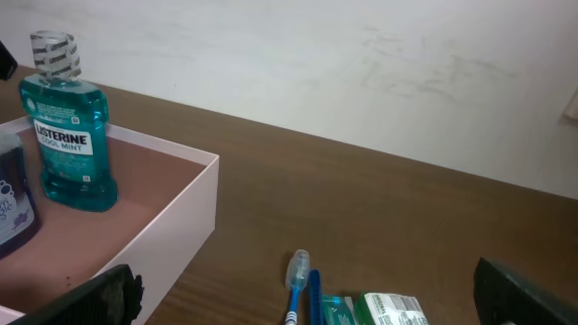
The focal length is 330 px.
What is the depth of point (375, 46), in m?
0.543
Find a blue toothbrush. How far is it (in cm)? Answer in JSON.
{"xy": [299, 263], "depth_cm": 31.1}
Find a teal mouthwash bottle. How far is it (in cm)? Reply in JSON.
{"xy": [64, 101], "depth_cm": 28.4}
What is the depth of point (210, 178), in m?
0.304
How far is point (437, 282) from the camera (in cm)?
35.2
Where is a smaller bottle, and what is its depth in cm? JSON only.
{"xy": [5, 214], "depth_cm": 27.0}
